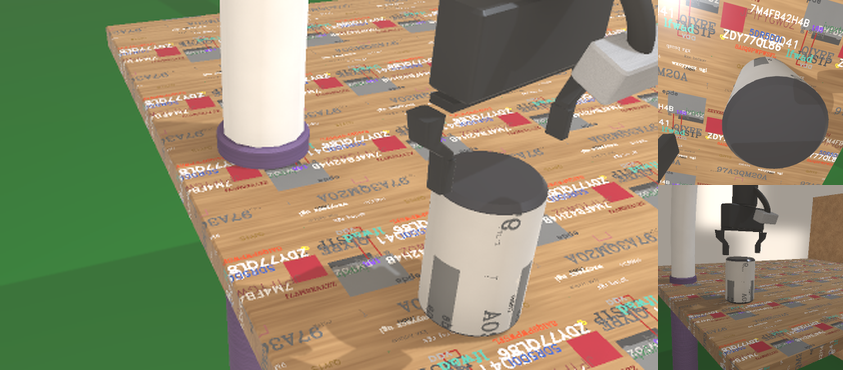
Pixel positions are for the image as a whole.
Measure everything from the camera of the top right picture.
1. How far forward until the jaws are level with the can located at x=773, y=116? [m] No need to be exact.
0.01 m
